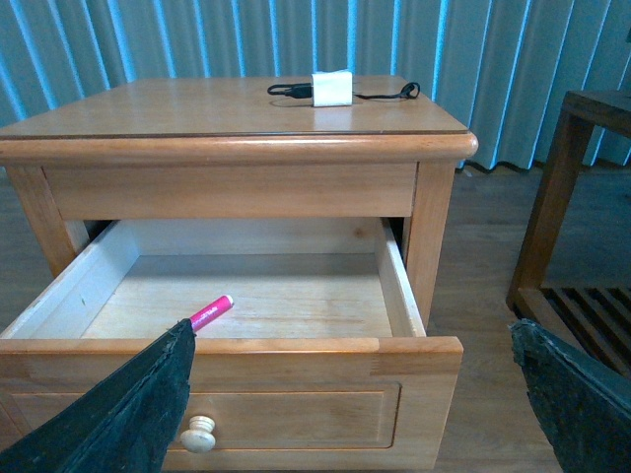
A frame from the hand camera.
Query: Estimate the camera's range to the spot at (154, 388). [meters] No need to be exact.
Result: 0.08
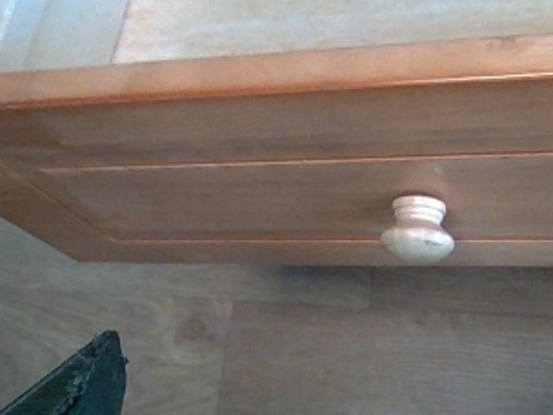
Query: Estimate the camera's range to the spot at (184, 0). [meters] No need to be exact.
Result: 0.38
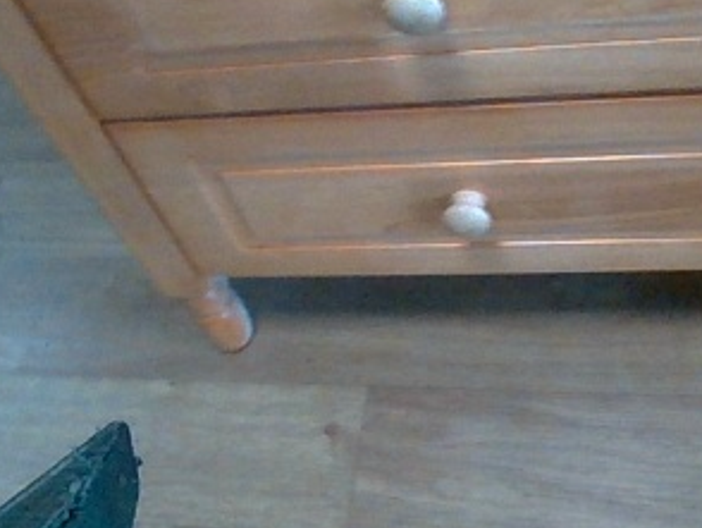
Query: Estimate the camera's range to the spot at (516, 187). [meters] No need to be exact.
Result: 0.50
